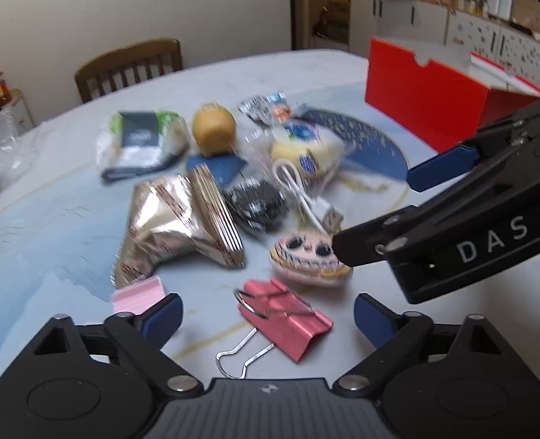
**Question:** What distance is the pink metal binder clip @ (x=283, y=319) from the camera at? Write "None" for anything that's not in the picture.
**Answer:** 15.4 cm

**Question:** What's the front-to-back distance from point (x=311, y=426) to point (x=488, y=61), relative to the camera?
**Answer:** 33.5 cm

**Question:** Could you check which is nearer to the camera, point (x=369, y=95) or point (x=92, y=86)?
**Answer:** Point (x=369, y=95)

